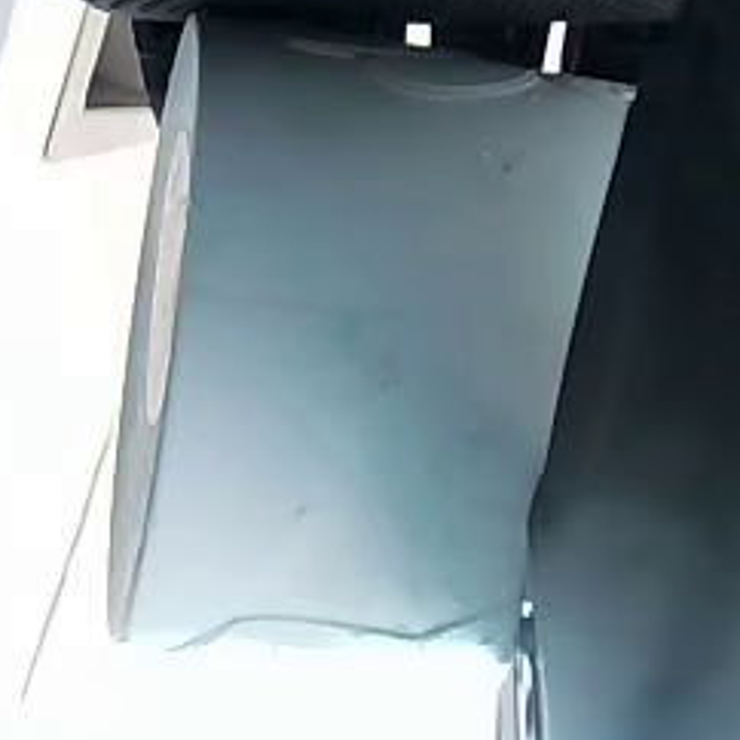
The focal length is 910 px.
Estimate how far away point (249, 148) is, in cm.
9.0
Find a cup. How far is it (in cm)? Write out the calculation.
Position in the image: (359, 368)
Endpoints: (313, 628), (404, 51)
Apparent size = √((404 - 313)² + (628 - 51)²) = 584 px
Actual size ≈ 6.0 cm
Distance from the camera = focal length × actual size / apparent size = 910 × 6.0 / 584 = 9.3 cm
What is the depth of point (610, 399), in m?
0.065
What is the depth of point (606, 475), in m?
0.065
